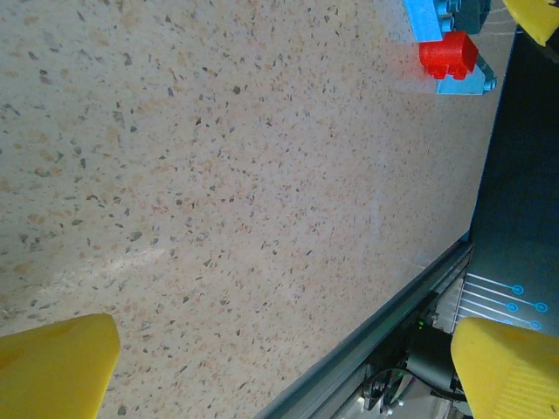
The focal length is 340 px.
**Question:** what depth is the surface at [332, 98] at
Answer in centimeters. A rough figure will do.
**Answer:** 19 centimeters.

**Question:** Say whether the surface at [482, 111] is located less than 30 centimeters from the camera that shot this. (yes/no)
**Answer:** No.

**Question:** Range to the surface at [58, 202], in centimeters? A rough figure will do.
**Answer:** 10 centimeters.

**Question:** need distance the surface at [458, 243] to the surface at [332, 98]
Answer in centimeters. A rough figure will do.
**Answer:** 51 centimeters.

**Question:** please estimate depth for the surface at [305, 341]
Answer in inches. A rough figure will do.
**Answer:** 9 inches.

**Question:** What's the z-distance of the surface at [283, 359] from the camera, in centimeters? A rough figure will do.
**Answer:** 22 centimeters.

